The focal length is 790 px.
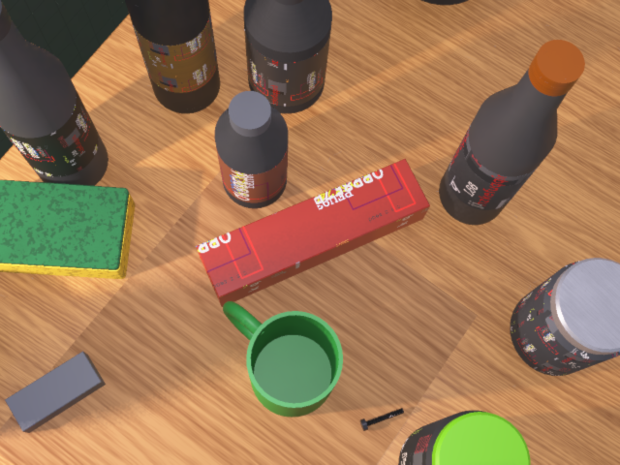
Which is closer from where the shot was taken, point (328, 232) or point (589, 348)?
point (589, 348)

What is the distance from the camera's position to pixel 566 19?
0.754 meters

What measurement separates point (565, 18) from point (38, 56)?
1.604 feet

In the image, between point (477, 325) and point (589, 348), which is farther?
point (477, 325)

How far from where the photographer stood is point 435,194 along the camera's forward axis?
2.278 ft

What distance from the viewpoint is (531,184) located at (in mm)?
701

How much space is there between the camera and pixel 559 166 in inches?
27.85

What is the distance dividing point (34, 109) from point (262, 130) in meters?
0.154

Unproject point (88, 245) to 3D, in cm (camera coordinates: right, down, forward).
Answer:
(-17.4, 1.0, 63.2)

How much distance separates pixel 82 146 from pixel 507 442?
381 mm

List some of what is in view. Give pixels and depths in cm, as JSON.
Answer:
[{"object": "bottle", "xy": [510, 137], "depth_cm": 53.8}, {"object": "block", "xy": [54, 392], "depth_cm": 61.4}, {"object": "jar", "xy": [579, 317], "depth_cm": 54.9}, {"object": "box", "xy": [313, 232], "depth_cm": 64.1}]

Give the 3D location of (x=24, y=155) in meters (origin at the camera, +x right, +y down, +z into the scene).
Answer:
(-0.217, -0.059, 0.614)

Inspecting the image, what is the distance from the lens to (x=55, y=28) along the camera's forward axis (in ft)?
3.771

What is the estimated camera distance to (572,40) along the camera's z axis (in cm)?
74.7

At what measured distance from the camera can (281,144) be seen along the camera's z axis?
1.956 feet

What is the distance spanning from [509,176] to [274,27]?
208mm

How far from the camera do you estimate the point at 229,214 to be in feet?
2.233

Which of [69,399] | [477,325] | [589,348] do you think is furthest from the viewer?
[477,325]
